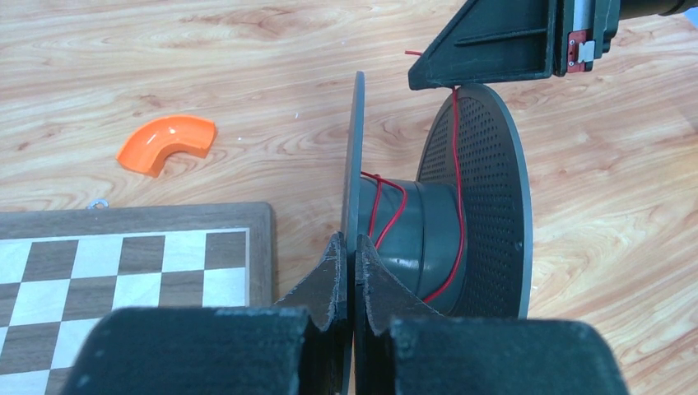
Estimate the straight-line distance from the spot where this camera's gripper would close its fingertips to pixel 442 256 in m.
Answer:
0.052

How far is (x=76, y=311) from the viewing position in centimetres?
24.5

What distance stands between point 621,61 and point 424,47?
29.9cm

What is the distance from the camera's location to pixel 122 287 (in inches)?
10.10

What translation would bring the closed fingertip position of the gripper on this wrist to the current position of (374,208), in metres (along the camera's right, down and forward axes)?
(0.011, -0.014, 0.029)

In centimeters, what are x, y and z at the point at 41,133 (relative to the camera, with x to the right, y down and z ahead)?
(-28.8, -6.2, 32.3)

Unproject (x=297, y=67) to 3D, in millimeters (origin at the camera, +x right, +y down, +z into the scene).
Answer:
(-66, -153, 405)

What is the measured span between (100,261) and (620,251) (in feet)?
1.570

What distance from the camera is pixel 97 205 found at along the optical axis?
30.5 centimetres

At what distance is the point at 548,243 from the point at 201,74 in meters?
0.404

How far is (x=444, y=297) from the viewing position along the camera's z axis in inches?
6.98

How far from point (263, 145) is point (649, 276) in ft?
1.359

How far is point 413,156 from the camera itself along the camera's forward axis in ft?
1.238

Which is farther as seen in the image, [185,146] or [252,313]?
[185,146]

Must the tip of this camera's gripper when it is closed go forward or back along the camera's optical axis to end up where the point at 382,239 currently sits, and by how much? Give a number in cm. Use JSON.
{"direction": "forward", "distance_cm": 2.7}

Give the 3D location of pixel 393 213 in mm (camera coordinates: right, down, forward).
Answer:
(19, 6, 181)

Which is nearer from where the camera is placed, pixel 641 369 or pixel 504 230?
pixel 504 230

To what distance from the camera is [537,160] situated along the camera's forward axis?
0.402 metres

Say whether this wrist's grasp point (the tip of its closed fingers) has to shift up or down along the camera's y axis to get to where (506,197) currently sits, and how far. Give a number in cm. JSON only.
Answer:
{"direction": "up", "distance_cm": 1.9}

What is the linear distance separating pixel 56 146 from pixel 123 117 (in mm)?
61

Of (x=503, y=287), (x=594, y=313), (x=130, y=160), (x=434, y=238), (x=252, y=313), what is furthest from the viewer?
(x=594, y=313)

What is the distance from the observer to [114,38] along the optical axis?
38.2 cm

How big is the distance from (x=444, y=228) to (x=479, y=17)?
118mm

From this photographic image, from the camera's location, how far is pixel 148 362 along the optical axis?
0.030 metres

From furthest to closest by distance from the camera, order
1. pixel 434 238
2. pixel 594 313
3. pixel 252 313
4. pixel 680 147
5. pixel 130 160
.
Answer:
pixel 680 147 → pixel 594 313 → pixel 130 160 → pixel 434 238 → pixel 252 313

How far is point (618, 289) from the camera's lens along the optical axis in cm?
34.9

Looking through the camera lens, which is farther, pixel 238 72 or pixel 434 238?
pixel 238 72
